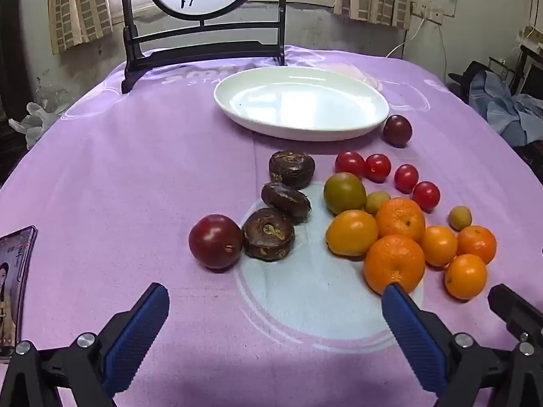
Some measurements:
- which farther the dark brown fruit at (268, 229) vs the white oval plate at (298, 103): white oval plate
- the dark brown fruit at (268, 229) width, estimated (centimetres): 4.0
